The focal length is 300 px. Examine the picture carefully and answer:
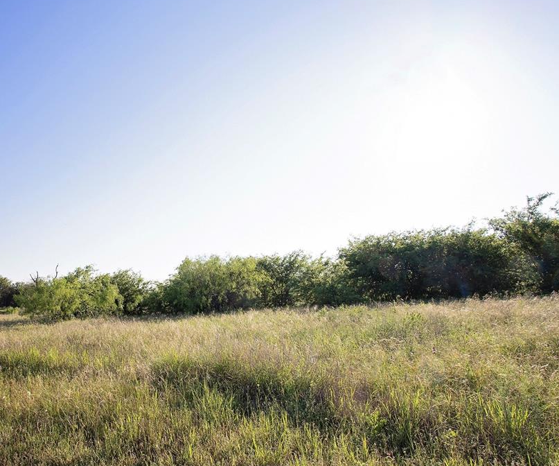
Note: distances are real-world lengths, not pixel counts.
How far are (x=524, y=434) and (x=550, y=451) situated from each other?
0.30m

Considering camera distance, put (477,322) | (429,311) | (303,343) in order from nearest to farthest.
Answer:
(303,343) < (477,322) < (429,311)

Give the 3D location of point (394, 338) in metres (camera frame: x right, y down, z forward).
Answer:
(2.31, 2.16, 6.15)

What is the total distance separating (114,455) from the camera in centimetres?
295

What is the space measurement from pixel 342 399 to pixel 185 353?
324 cm

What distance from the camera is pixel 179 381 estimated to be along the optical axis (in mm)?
4638

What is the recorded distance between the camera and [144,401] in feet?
12.9

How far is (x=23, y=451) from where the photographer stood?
3.06m

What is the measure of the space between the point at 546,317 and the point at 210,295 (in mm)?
18461

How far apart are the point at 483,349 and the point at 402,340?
4.45 feet

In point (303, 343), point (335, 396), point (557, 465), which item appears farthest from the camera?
point (303, 343)

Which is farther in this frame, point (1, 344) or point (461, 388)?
point (1, 344)

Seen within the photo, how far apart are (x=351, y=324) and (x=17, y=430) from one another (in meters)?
7.04

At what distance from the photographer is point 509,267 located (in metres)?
18.6

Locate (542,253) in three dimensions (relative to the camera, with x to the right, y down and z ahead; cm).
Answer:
(1489, 126, 1799)

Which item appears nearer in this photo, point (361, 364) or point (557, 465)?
point (557, 465)

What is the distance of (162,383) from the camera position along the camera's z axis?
4.60m

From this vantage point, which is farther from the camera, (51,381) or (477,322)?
(477,322)

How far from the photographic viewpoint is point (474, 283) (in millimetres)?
18711

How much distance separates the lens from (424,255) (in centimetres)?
1936

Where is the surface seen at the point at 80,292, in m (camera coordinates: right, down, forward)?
(-13.65, 4.17, 19.77)

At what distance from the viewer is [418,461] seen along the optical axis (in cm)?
267

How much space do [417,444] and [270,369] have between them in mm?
2270
